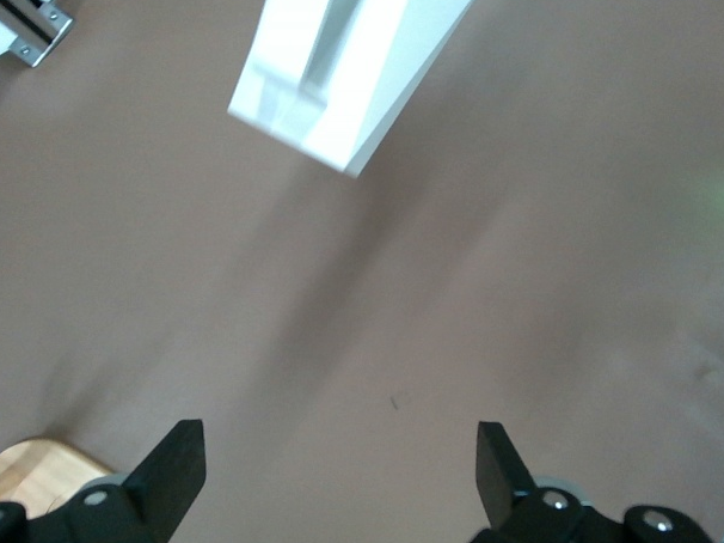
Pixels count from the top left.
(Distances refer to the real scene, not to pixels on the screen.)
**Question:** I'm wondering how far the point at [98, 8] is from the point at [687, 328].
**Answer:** Approximately 93.2cm.

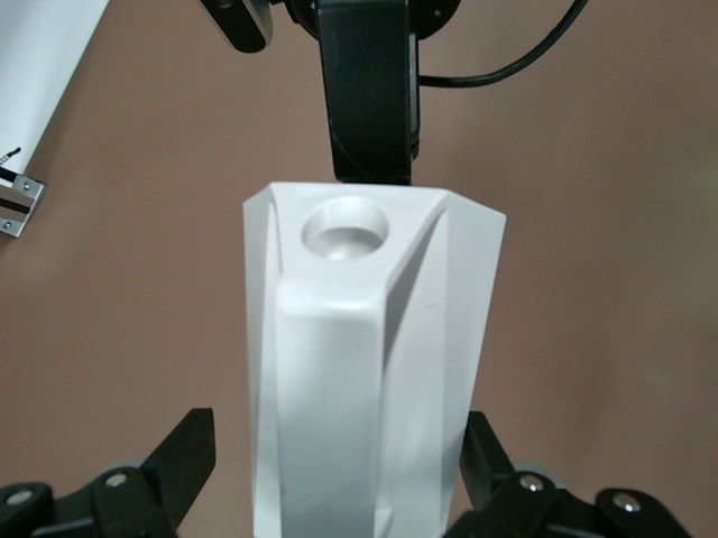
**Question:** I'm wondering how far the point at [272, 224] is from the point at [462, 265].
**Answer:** Approximately 5.6cm.

